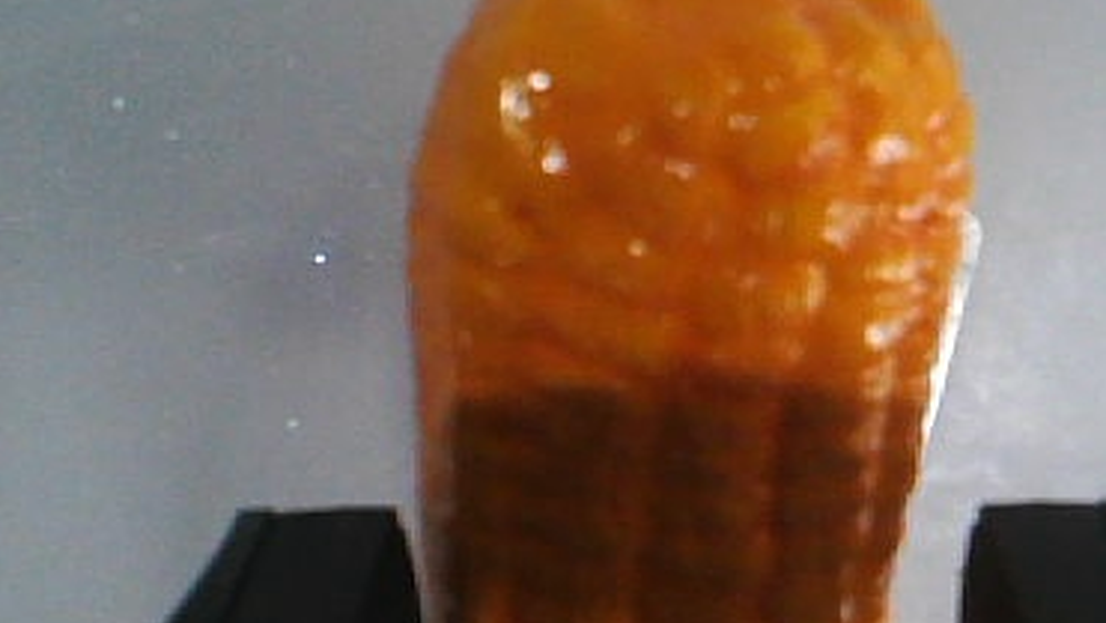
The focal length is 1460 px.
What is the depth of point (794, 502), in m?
0.11
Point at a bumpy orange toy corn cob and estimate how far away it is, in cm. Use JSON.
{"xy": [696, 162], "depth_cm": 9.9}
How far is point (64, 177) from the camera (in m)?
0.14
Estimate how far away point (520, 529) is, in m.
0.11
